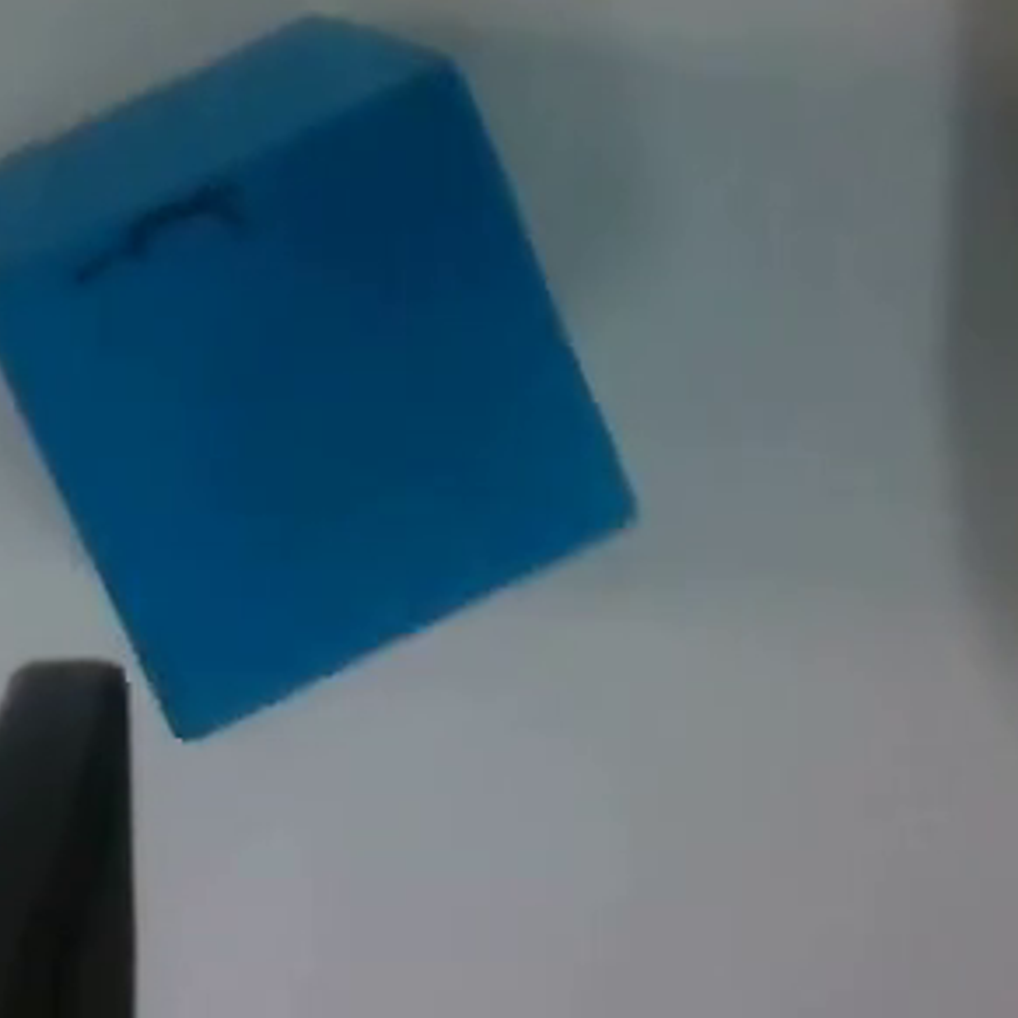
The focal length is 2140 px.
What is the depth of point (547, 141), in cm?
25.0
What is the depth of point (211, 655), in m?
0.202
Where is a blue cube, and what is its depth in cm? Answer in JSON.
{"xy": [264, 302], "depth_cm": 19.8}
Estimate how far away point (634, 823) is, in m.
0.264
